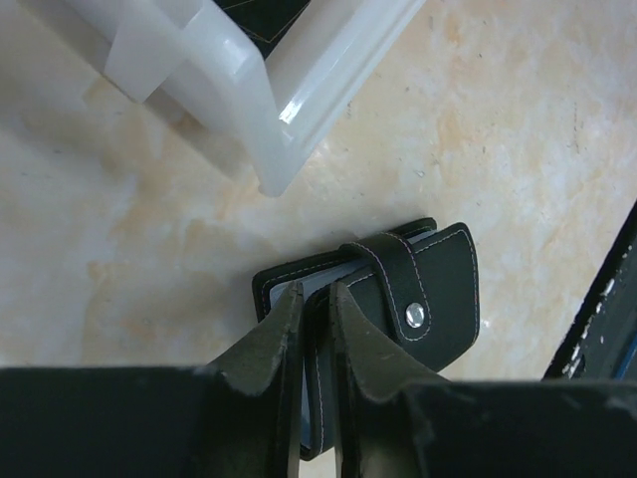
Input: What's the depth of the card holder at (442,289) in this frame?
(a) 18.9cm
(b) 10.3cm
Output: a
Input: The card holder at (442,289) and the white bin at (217,71): distance?
(a) 9.5cm
(b) 6.7cm
(c) 13.3cm
Output: c
Input: how far away is the white bin at (217,71) from the camera in this shot
(a) 16.8cm
(b) 9.9cm
(c) 5.8cm
Output: b
Input: How far away from the viewer does pixel (297,90) sit?
(a) 14.0cm
(b) 21.8cm
Output: a
Input: Please report the distance between the lens and pixel (216,282).
(a) 6.1cm
(b) 12.0cm
(c) 8.5cm
(d) 17.0cm
Output: d
Input: From where this photo was taken, how far away is pixel (373,332)?
(a) 7.0cm
(b) 20.0cm
(c) 14.1cm
(d) 9.9cm
Output: d
Input: Straight-line distance, pixel (628,359) to pixel (17,88)?
(a) 10.6cm
(b) 41.6cm
(c) 26.4cm
(d) 16.8cm
Output: b
Input: Please identify which of pixel (567,122) and pixel (17,88) is nearest the camera.
(a) pixel (17,88)
(b) pixel (567,122)
Output: a
